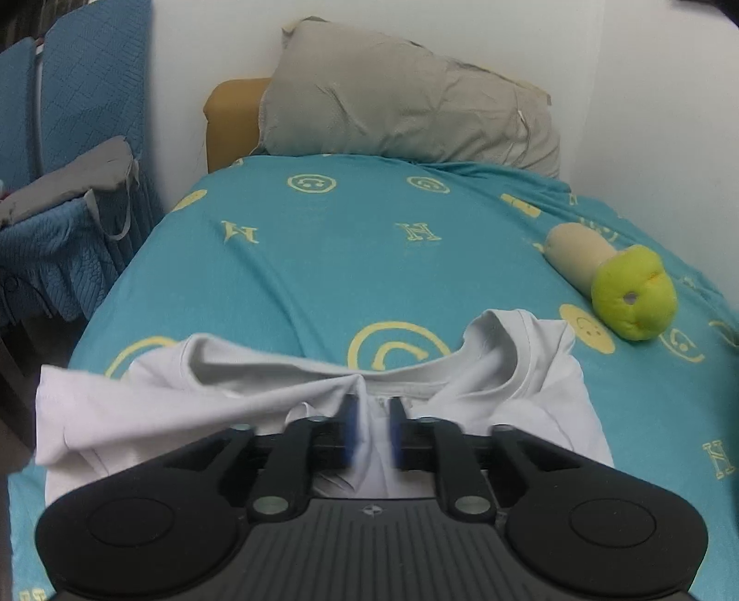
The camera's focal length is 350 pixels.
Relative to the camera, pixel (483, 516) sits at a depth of six centimetres.
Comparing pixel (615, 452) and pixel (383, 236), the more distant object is pixel (383, 236).
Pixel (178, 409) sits twelve centimetres from the camera.
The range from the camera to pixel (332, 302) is twenty-seven centimetres.
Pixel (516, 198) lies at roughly fifty-eight centimetres from the camera.
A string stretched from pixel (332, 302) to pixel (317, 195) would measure twenty-five centimetres.
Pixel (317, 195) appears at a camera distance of forty-six centimetres.
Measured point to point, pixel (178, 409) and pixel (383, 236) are thirty centimetres apart.
